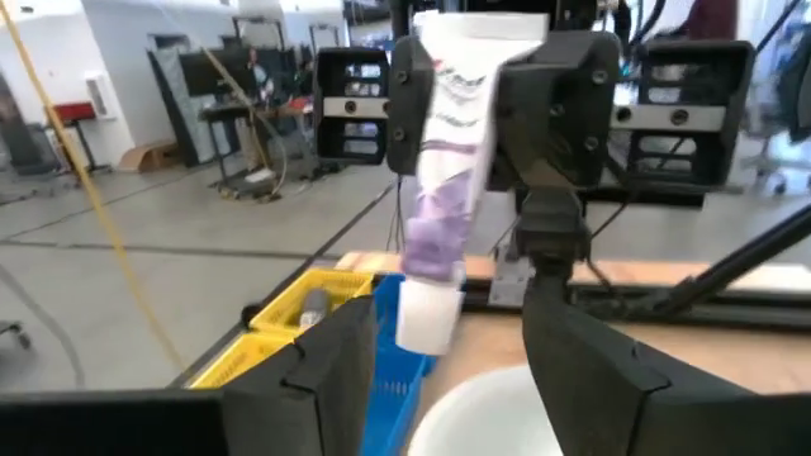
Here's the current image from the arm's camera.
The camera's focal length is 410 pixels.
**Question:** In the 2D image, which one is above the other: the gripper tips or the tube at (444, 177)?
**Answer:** The tube at (444, 177) appears above the gripper tips in the 2D image.

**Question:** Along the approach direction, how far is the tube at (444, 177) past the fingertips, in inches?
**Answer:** 1.3 in along the approach axis.

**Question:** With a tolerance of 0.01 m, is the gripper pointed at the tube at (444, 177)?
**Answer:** No.

